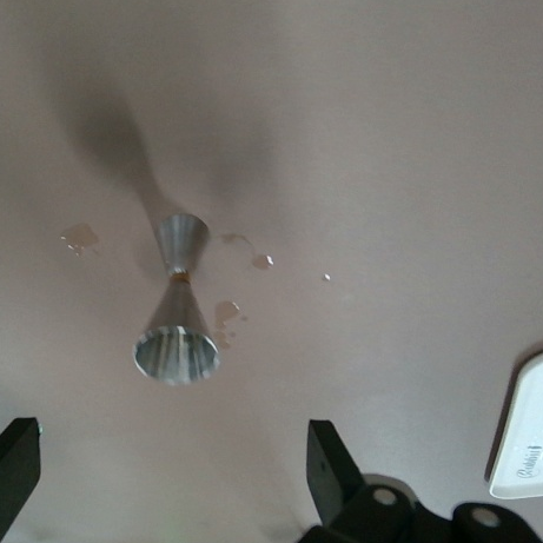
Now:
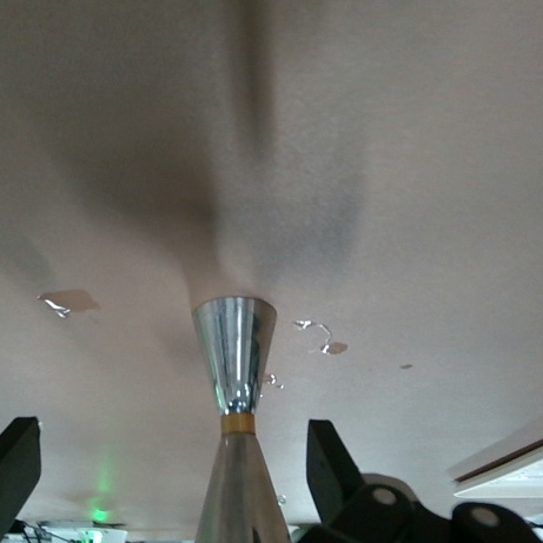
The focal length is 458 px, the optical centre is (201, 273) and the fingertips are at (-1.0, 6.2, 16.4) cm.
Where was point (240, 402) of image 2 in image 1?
[180, 269]
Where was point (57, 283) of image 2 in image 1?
[67, 219]
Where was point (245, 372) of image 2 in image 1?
[184, 253]
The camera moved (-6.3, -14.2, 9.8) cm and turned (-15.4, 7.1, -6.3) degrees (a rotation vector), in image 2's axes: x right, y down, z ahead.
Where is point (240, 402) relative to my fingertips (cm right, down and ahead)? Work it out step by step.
In image 1: (180, 269)
Lens distortion: small
Corrected for the turn = (180, 269) rotated by (15.4, -7.1, 6.3) degrees = (128, 136)
Disparity in y = 136 - 402 = -266 px
Pixels from centre = 136 - 273 = -137 px
Depth = (focal length * move down - pixels from centre * move ahead) / disparity = (458 * (-14.2) - (-137) * 9.8) / (-266) = (-6503.6 - (-1342.6)) / (-266) = -5161 / (-266) = 19.4 cm
Right of the camera = (x - centre x) * depth / focal length = (240 - 201) * 19.4 / 458 = 1.7 cm
Down from the camera = (y - centre y) * depth / focal length = (402 - 273) * 19.4 / 458 = 5.5 cm
Offset = (right, down, depth) - fingertips = (1.7, 5.5, 19.4) - (-1.0, 6.2, 16.4) = (2.7, -0.7, 3.0) cm
Would closing now pinch that exact spot? no
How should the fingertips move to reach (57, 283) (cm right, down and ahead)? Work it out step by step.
In image 1: (67, 219)
Lens distortion: small
Corrected for the turn = (67, 219) rotated by (15.4, -7.1, 6.3) degrees = (4, 61)
Disparity in y = 61 - 283 = -222 px
Pixels from centre = 61 - 273 = -212 px
Depth = (focal length * move down - pixels from centre * move ahead) / disparity = (458 * (-14.2) - (-212) * 9.8) / (-222) = (-6503.6 - (-2077.6)) / (-222) = -4426 / (-222) = 19.9 cm
Right of the camera = (x - centre x) * depth / focal length = (57 - 201) * 19.9 / 458 = -6.3 cm
Down from the camera = (y - centre y) * depth / focal length = (283 - 273) * 19.9 / 458 = 0.4 cm
Offset = (right, down, depth) - fingertips = (-6.3, 0.4, 19.9) - (-1.0, 6.2, 16.4) = (-5.3, -5.8, 3.5) cm
Would closing now pinch that exact spot? no
